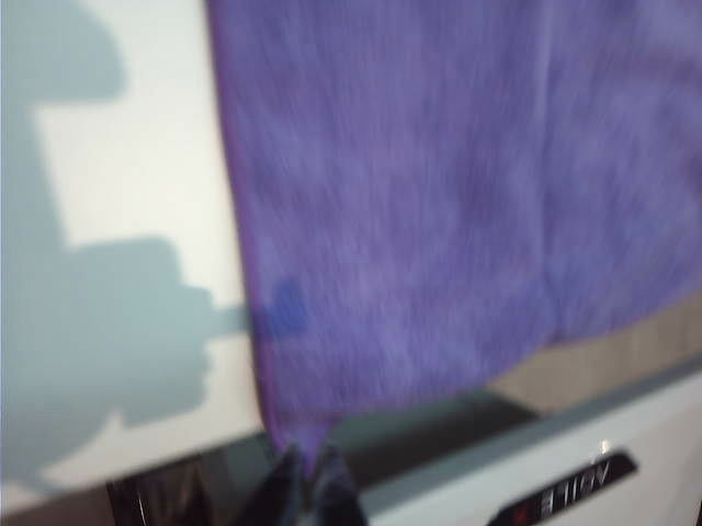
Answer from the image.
### In the wrist camera image, what side-to-side and up-down translation aligns the tool tip with the cloth located at (461, 186)?
right 52 millimetres, then up 3 millimetres

### What's the along-axis gap between the gripper tips and the cloth located at (461, 186)?
about 144 millimetres

